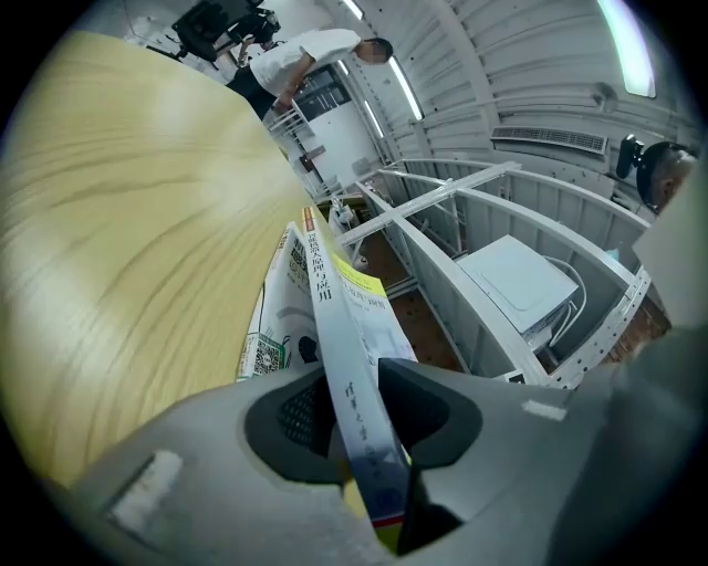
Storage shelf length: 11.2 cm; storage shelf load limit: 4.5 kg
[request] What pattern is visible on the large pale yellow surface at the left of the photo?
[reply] Wood grain
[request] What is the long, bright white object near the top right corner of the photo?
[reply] It is a ceiling light.
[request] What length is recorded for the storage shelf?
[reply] The recorded length of the storage shelf is 11.2 cm.
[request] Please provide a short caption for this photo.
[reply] Gripper holding a book in a workshop
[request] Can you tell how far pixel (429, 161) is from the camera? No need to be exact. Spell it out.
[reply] five feet
